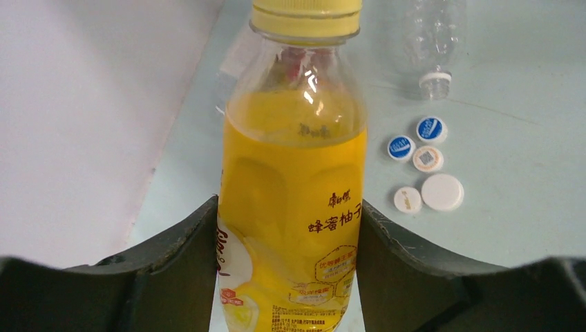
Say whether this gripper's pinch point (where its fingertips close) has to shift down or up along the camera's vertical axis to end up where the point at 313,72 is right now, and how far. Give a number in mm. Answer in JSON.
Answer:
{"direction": "up", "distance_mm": 44}

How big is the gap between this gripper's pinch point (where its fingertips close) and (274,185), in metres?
0.056

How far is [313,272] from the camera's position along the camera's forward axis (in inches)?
4.62

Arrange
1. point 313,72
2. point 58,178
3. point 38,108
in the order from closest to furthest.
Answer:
point 313,72, point 38,108, point 58,178

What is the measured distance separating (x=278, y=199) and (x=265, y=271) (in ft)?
0.131

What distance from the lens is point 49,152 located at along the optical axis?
54.1 centimetres

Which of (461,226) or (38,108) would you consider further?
(38,108)

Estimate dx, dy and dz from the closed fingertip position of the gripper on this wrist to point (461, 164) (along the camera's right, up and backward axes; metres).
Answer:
(0.177, 0.020, -0.160)

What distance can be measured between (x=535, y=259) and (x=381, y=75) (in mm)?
255

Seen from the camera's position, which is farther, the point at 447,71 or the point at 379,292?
the point at 447,71

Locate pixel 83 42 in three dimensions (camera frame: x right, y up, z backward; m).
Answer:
(-0.370, 0.217, -0.515)

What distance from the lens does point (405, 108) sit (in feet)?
1.168

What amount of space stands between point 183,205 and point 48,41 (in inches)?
13.85

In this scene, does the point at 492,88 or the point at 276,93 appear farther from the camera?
the point at 492,88

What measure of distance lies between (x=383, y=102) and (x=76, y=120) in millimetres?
549

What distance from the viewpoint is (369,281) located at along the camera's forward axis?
0.352 feet

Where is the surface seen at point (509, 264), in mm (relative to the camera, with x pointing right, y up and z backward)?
(198, -90, -271)

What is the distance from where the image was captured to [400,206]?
33.0cm

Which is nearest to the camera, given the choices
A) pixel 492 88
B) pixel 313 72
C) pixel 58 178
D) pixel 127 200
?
pixel 313 72

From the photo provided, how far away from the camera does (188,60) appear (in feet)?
2.141

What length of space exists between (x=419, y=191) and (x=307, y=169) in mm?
275

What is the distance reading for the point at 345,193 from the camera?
101 mm

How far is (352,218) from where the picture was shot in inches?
4.34

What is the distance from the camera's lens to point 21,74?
477 mm

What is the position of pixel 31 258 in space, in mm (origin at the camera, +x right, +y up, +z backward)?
(-525, -183, -586)

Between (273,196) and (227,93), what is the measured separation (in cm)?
40.6

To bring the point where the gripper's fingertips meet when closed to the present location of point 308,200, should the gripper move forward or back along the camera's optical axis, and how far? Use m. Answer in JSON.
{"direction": "back", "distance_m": 0.052}
